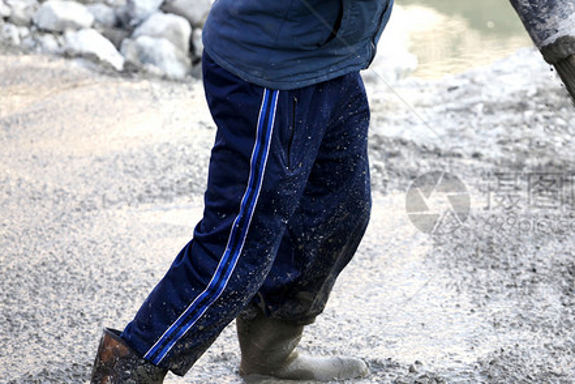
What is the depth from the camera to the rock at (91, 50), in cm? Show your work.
Edge pixels: (63, 38), (124, 58)
Real size across the view ~ 35.4 cm
Size in the image = sqrt((124 - 63)**2 + (58 - 38)**2) = 64 px
Focal length ~ 1890 px
Depth = focal length * real size / size in the image = 1890 * 35.4 / 64 = 1045.4 cm
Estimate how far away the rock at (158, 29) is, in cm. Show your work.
Edge pixels: (133, 32), (189, 50)
Real size across the view ~ 34.5 cm
Size in the image = sqrt((189 - 133)**2 + (50 - 32)**2) = 59 px
Depth = focal length * real size / size in the image = 1890 * 34.5 / 59 = 1105.2 cm
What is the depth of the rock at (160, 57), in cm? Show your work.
Edge pixels: (121, 45), (191, 65)
Real size across the view ~ 40.8 cm
Size in the image = sqrt((191 - 121)**2 + (65 - 45)**2) = 73 px
Depth = focal length * real size / size in the image = 1890 * 40.8 / 73 = 1056.3 cm
